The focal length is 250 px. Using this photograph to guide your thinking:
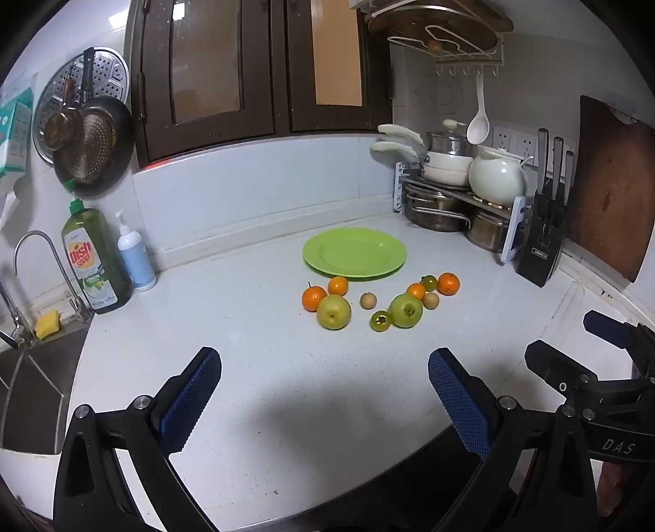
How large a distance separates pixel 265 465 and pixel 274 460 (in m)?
0.011

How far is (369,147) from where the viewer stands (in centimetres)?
64.8

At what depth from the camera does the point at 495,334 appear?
324mm

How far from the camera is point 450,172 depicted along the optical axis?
1.846 feet

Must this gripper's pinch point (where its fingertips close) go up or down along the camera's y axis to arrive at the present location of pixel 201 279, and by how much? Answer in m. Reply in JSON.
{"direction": "up", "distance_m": 0.032}

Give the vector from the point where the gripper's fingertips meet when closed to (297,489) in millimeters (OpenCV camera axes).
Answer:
(-26, 165, 44)

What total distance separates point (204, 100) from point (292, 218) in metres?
0.404

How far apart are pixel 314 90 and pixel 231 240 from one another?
47.1 cm

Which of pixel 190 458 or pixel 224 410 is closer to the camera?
pixel 190 458

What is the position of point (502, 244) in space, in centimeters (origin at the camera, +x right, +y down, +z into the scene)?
(45.5, -8.5, 52.8)

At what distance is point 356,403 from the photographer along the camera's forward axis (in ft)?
0.851

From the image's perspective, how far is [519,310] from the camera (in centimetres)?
36.1

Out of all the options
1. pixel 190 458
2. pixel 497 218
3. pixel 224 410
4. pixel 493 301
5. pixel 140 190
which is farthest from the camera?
pixel 497 218

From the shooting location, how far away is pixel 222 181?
523mm

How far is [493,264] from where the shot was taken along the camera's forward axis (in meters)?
0.501

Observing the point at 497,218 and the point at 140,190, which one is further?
the point at 497,218

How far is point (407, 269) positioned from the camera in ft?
1.608

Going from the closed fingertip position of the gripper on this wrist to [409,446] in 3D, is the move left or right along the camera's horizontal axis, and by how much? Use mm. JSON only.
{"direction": "right", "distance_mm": 87}

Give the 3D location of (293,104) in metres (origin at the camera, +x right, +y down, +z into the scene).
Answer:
(-0.085, -0.462, 0.552)

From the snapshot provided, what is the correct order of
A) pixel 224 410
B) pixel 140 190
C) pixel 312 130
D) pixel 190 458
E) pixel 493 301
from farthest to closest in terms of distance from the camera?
1. pixel 312 130
2. pixel 140 190
3. pixel 493 301
4. pixel 224 410
5. pixel 190 458

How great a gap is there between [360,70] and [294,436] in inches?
35.63

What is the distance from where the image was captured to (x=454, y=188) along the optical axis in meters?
0.563

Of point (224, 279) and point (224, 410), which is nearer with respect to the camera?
point (224, 410)

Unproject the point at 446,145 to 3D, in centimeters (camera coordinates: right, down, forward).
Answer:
(32.6, -35.5, 55.0)

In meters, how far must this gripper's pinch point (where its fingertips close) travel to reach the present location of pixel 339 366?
0.193

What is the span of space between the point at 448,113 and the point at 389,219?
401 mm

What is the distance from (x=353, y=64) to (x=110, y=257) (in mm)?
832
